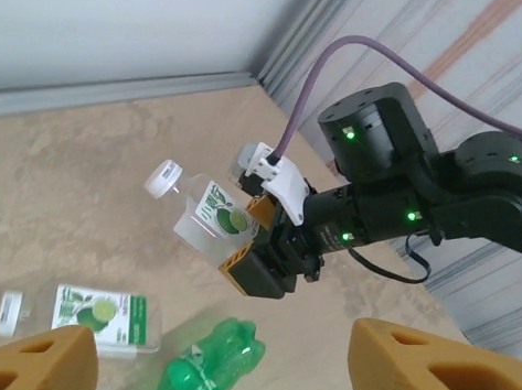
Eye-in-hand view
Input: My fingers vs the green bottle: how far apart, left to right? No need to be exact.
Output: 2 centimeters left
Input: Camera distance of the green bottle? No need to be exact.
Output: About 42 centimeters
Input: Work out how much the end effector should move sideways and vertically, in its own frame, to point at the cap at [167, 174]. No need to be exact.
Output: 5 centimeters left, 10 centimeters down
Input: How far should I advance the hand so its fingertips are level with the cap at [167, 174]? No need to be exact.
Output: About 31 centimeters
